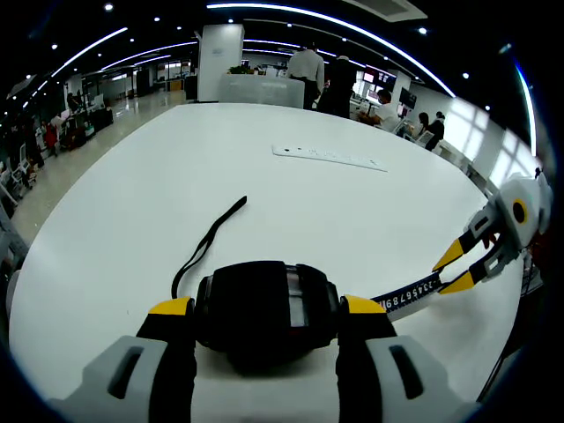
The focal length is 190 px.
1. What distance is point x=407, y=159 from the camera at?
560 mm
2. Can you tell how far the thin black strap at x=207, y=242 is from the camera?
182 mm
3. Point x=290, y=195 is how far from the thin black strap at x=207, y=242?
136 mm
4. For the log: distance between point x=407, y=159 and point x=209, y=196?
708 mm
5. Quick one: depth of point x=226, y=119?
531 mm
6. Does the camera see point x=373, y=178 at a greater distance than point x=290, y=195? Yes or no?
yes
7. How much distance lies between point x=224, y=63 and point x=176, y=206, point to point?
5738 mm
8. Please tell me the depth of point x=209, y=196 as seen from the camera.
241 mm
